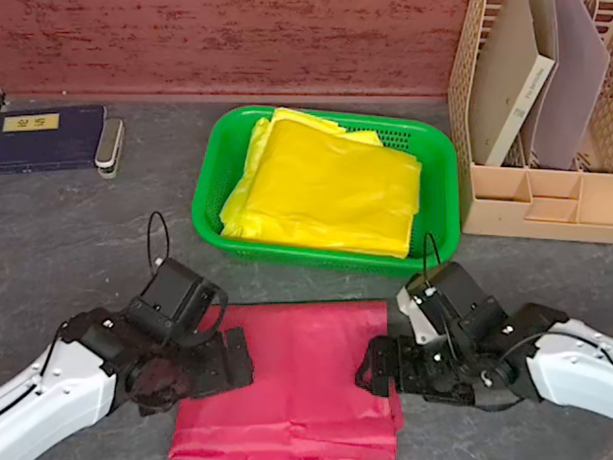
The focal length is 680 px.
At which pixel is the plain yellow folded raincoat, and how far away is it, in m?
(308, 180), 1.020 m
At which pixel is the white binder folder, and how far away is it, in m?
(502, 103), 0.967 m
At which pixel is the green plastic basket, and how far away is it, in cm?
(417, 133), 106.5 cm
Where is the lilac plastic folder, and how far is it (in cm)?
(580, 66), 95.0 cm
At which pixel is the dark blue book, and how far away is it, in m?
(48, 138), 1.169 m
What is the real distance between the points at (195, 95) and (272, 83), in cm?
14.3
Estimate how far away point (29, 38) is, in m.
1.165
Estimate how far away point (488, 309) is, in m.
0.695
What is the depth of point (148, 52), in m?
1.183
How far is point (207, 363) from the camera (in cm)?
75.0
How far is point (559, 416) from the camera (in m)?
0.882
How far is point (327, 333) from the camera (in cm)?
89.9
